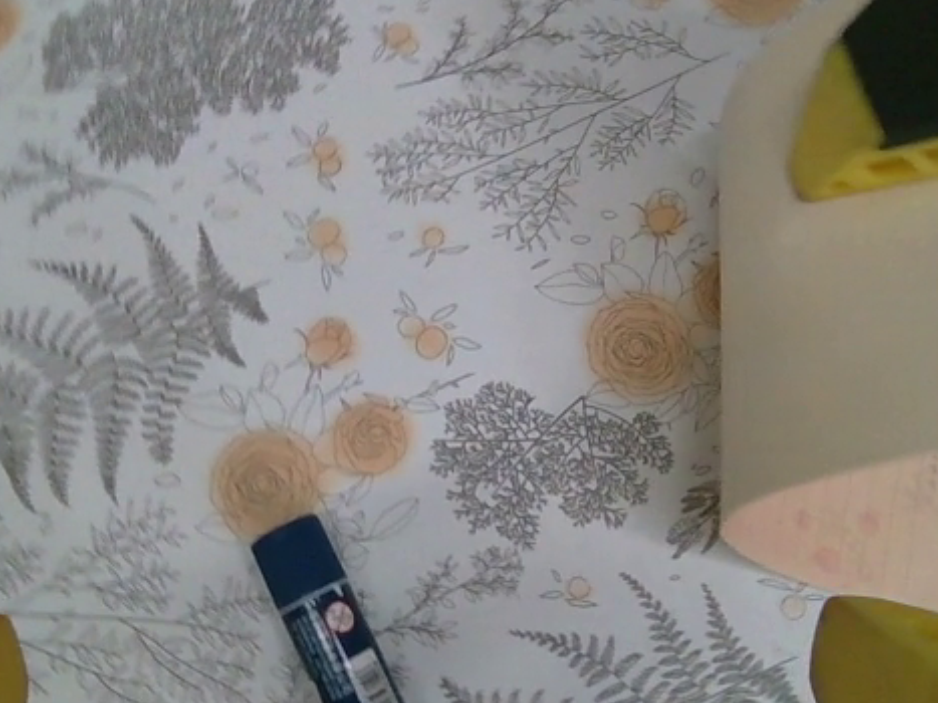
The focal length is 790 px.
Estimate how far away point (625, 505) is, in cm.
27.8
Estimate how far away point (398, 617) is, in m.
0.271
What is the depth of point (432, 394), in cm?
29.1
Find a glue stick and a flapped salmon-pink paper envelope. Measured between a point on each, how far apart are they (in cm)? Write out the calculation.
Glue stick: pixel (306, 579), depth ≈ 25.1 cm
Flapped salmon-pink paper envelope: pixel (878, 308), depth ≈ 19.5 cm
Offset across the image ≈ 17.2 cm
Depth offset = 25.1 - 19.5 = 5.6 cm
Total distance = sqrt(offset across the image^2 + depth offset^2) = sqrt(17.2^2 + 5.6^2) = 18.1 cm
